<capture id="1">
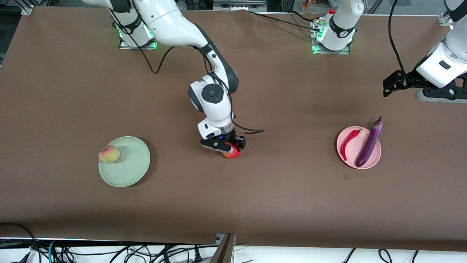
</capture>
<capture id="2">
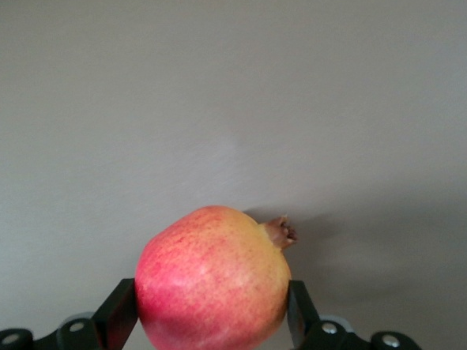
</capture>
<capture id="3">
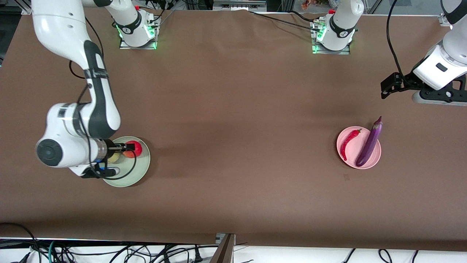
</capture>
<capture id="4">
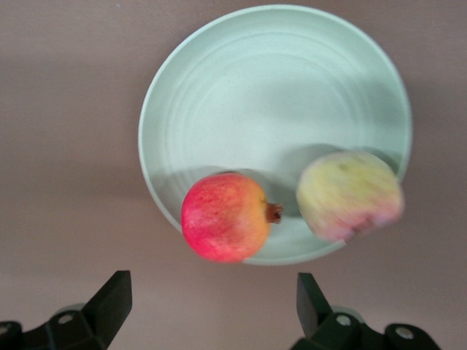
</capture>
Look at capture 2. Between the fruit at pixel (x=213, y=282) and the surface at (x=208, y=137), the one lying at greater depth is the surface at (x=208, y=137).
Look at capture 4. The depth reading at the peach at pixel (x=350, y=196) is 20.5 centimetres.
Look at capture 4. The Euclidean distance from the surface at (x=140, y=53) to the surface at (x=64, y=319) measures 20.2 centimetres.
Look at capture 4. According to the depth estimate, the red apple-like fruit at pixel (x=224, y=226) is 22.0 centimetres from the camera.
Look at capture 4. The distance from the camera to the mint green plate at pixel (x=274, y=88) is 23.5 centimetres.
